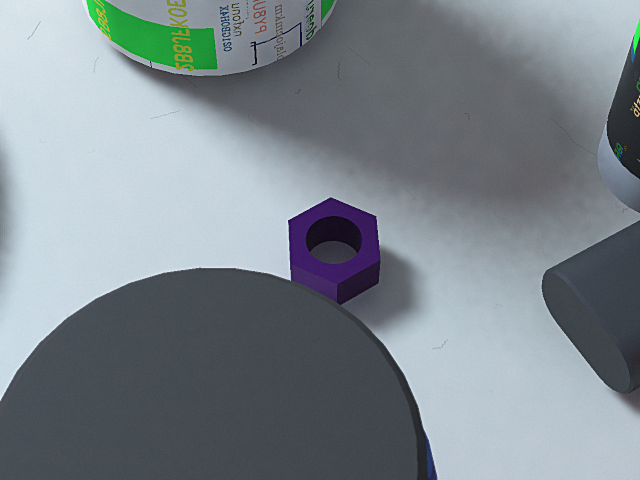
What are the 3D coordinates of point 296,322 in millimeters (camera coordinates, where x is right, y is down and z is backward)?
(-5, 16, -240)

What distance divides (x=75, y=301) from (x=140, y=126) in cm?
6.5

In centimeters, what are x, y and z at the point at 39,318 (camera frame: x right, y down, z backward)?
(-8.1, 2.3, -35.8)

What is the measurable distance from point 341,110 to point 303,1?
3.7cm

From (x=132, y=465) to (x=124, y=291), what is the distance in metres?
0.036

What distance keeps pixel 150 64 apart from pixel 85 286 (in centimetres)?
8.0

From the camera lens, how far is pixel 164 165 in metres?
0.387

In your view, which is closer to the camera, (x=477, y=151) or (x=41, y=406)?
(x=41, y=406)

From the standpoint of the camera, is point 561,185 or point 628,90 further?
point 561,185

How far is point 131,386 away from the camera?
0.233 meters

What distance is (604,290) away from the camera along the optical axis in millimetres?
338

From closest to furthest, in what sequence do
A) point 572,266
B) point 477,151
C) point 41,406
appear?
point 41,406, point 572,266, point 477,151

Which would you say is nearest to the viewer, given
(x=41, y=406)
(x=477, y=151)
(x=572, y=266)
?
(x=41, y=406)

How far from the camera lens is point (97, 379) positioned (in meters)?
0.233

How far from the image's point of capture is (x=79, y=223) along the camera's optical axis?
0.376 metres

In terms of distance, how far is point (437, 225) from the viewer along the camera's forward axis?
376mm

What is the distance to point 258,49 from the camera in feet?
1.292

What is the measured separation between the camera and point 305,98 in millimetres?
402

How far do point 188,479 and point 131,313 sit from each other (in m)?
0.036

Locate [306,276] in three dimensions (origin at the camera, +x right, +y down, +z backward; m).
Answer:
(-0.004, 0.010, -0.354)

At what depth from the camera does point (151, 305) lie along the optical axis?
0.242 m

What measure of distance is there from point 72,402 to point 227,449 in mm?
31
